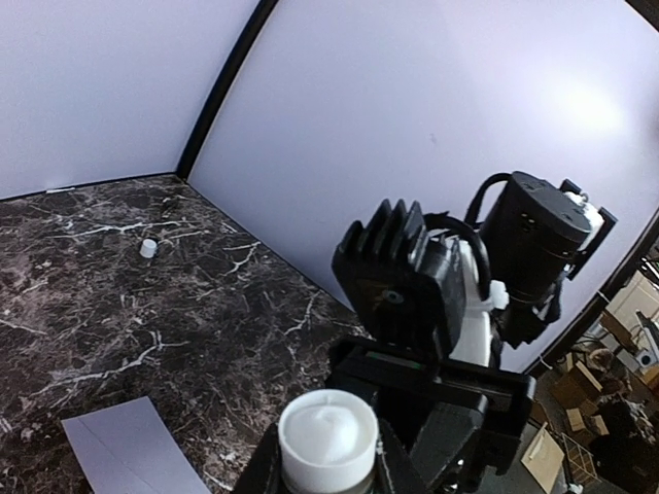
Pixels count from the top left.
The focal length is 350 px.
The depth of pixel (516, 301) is 17.5 cm.
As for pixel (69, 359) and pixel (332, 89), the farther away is pixel (332, 89).
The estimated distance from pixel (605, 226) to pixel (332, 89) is 59.8 cm.
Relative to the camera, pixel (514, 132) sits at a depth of 60.8 cm.
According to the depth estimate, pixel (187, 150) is 86.4 cm from the camera.
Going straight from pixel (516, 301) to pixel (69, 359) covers 43.4 cm.
